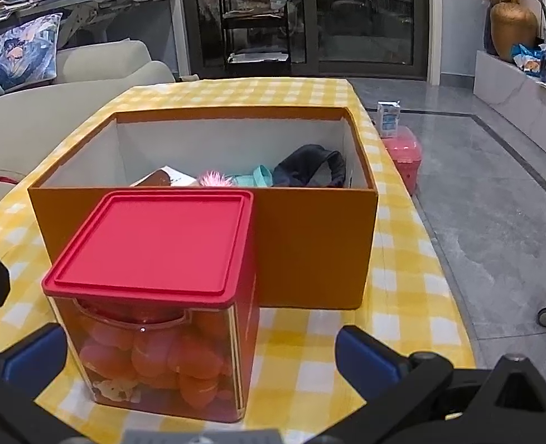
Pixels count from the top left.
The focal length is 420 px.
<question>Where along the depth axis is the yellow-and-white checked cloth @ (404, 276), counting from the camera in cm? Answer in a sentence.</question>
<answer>That's 39.6 cm.</answer>
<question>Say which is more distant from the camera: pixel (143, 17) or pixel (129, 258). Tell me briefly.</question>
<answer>Pixel (143, 17), by depth.</answer>
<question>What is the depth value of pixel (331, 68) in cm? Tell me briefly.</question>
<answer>Somewhere near 271.6 cm.</answer>
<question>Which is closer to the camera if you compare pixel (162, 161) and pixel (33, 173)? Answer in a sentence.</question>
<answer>Pixel (162, 161) is nearer the lens.</answer>
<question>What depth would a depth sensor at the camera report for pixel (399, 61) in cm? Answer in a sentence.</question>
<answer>It's about 273.5 cm away.</answer>
